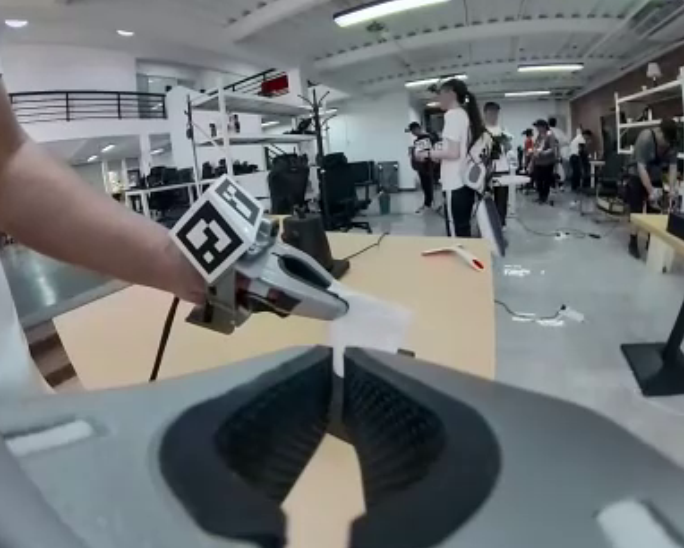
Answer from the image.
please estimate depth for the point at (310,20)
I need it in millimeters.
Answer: 2348 millimeters
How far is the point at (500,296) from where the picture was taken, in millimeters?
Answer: 1957 millimeters
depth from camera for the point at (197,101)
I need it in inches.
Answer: 84.0 inches
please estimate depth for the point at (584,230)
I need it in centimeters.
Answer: 281.6 centimeters
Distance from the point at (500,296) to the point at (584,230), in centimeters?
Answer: 219.9 centimeters
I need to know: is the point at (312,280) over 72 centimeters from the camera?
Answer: No
